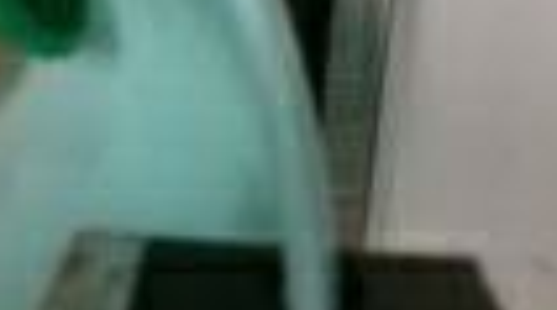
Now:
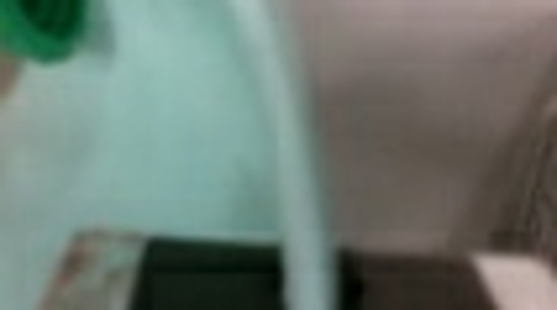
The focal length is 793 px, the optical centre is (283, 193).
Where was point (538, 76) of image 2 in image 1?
out of view
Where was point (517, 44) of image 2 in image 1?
out of view
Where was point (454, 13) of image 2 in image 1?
out of view
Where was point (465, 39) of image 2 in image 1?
out of view
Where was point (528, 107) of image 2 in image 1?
out of view
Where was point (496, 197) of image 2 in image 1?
out of view
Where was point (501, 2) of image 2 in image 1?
out of view
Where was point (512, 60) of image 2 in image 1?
out of view
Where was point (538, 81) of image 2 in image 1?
out of view
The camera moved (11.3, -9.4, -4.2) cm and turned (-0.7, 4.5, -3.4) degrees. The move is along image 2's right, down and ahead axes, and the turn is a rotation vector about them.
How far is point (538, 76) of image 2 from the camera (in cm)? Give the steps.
Same point in image 1: out of view, so can't triangulate
Depth ≈ 24.3 cm
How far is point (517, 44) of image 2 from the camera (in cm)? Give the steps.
Same point in image 1: out of view, so can't triangulate
Depth ≈ 24.0 cm
